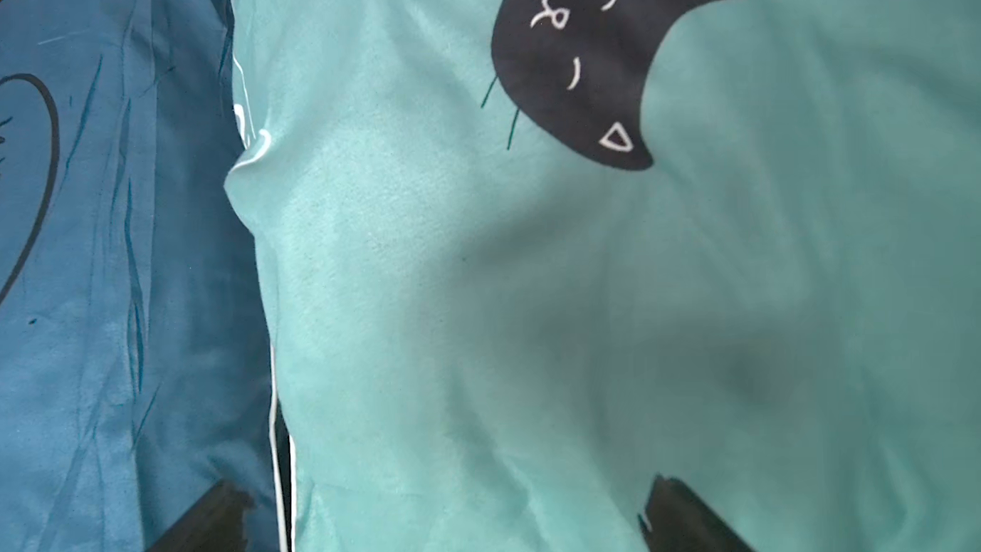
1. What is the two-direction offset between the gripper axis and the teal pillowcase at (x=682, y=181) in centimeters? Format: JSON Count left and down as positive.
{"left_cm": -6.4, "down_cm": -4.1}
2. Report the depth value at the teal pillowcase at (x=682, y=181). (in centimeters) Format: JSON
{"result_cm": 13.2}
